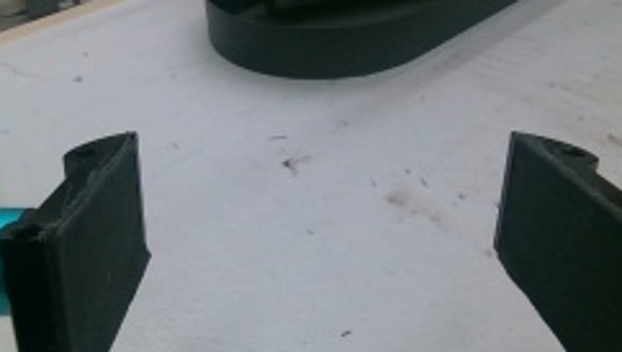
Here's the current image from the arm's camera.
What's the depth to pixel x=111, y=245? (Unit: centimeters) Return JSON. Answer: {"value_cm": 8.8}
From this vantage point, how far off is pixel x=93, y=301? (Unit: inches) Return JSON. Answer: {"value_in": 3.2}
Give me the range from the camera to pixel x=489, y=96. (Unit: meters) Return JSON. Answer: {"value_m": 0.289}
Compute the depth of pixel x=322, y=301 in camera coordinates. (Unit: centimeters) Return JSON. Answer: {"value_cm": 19.1}
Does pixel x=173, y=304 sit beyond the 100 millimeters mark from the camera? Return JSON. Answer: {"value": true}
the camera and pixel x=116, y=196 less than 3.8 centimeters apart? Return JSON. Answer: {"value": false}
